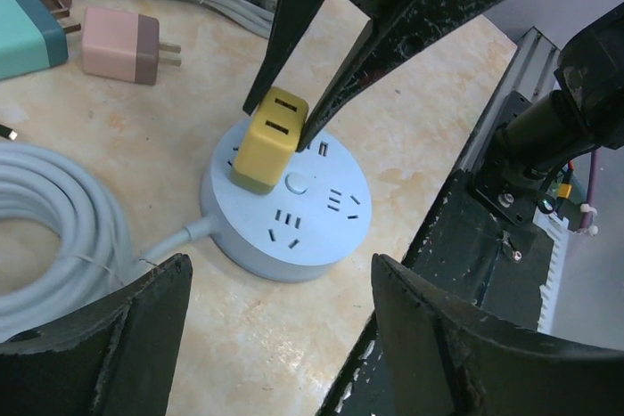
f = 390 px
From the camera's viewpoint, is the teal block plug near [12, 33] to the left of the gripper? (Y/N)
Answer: Y
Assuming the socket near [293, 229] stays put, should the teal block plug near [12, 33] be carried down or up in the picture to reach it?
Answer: down
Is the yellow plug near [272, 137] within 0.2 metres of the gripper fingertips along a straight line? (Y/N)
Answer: Y
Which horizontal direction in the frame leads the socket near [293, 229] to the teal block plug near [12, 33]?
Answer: left
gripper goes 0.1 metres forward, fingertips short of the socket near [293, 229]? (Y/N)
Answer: N
